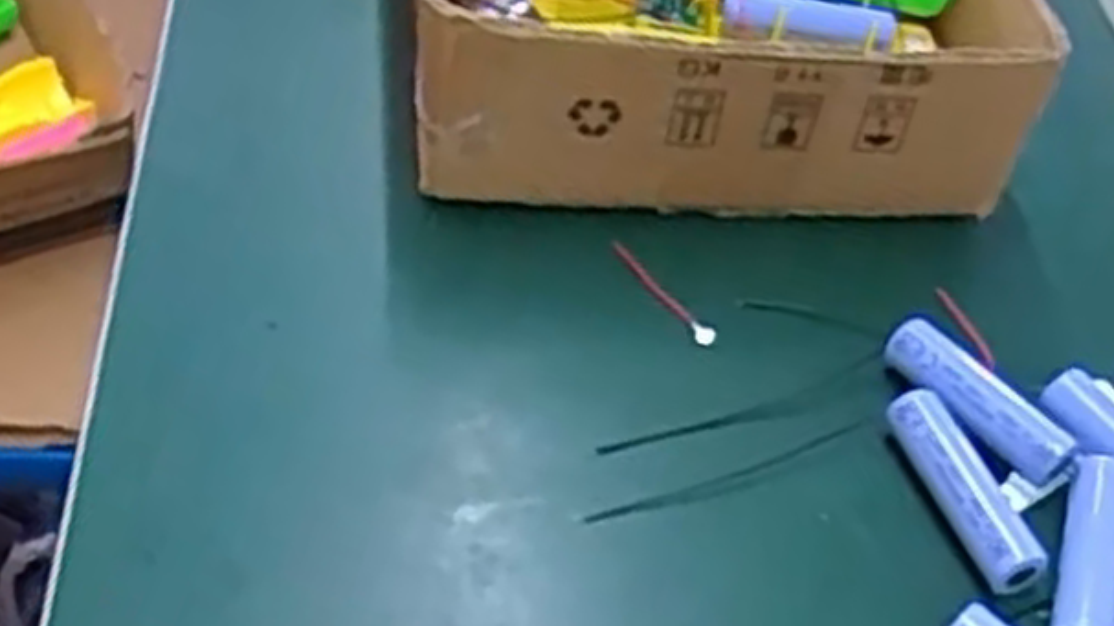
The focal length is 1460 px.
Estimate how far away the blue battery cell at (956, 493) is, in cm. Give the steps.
Opposite edges: (899, 395), (1029, 588)
Real size ~ 6.9 cm
Size in pixels = sqrt((1029 - 899)**2 + (588 - 395)**2) = 233 px
Depth = focal length * real size / size in pixels = 1460 * 6.9 / 233 = 43.2 cm
